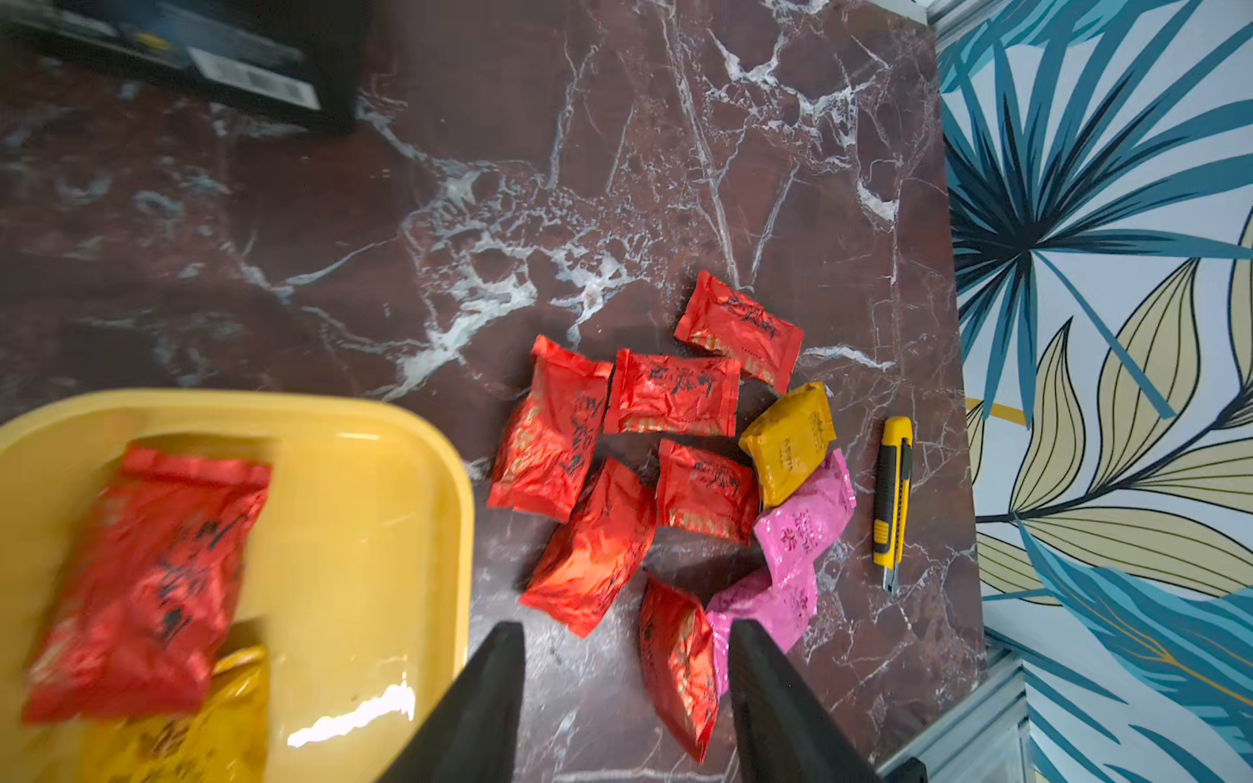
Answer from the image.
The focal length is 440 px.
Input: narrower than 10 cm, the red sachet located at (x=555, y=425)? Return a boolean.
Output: True
